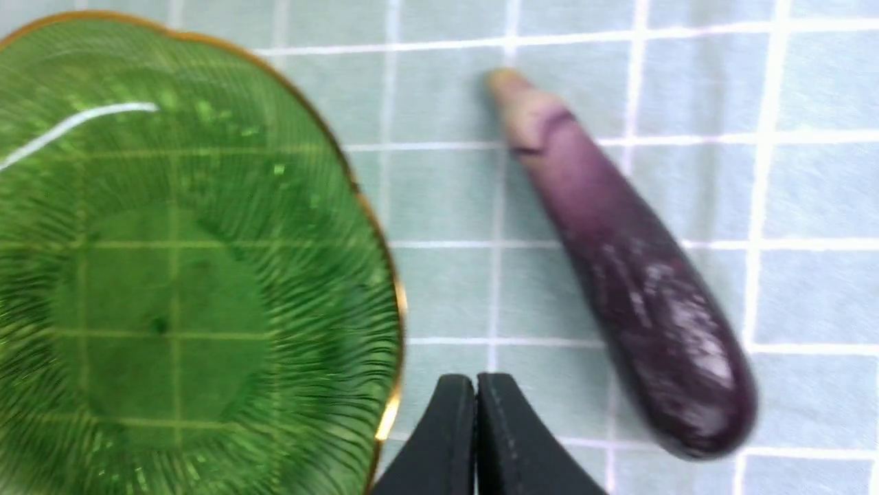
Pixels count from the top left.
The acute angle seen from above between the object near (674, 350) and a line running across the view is 63°.
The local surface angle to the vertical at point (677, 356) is 84°.
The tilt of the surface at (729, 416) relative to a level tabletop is 20°.
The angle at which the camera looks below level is 77°.
